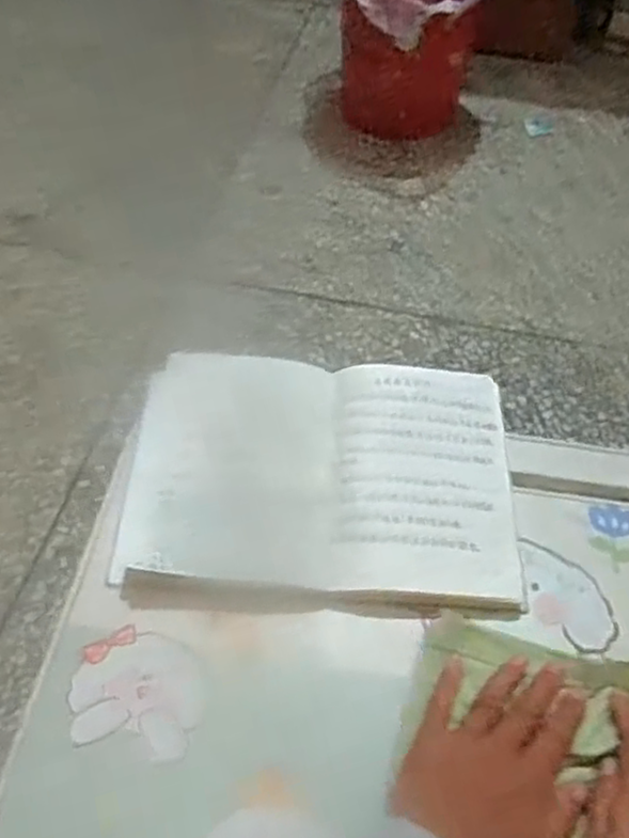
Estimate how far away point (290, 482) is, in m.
0.55
